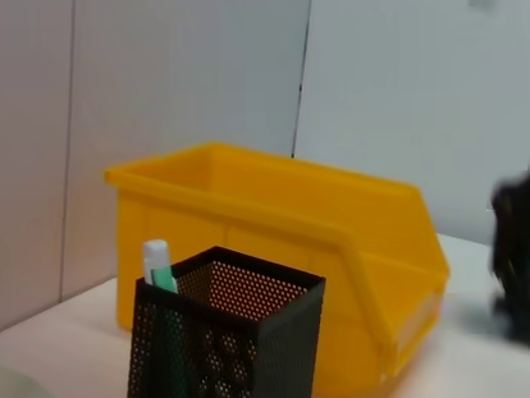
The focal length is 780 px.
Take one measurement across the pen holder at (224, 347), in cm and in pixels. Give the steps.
True span ≈ 9.4 cm
Edge pixels: (132, 349), (313, 363)
Span in the image = √((313 − 132)² + (363 − 349)²) = 182 px
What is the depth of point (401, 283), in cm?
58.7
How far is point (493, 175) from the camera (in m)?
0.886
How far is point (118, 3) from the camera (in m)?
0.596
